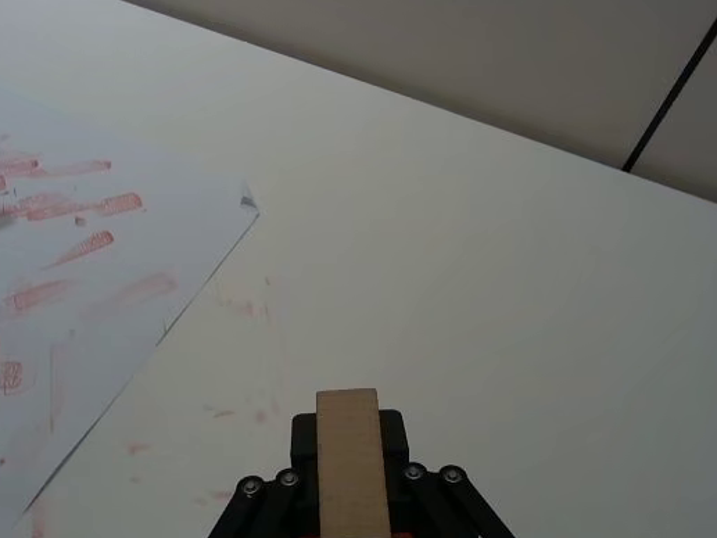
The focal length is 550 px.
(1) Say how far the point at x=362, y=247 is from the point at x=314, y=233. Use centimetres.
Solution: Close to 2.7 centimetres.
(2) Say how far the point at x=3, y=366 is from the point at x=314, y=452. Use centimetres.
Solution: Close to 16.6 centimetres.
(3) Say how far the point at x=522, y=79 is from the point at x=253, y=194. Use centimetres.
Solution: Close to 18.3 centimetres.
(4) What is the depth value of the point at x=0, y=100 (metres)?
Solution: I'd say 0.316 metres.
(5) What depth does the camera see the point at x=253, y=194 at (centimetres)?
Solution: That's 29.8 centimetres.
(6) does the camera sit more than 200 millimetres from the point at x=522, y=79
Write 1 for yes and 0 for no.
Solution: 1
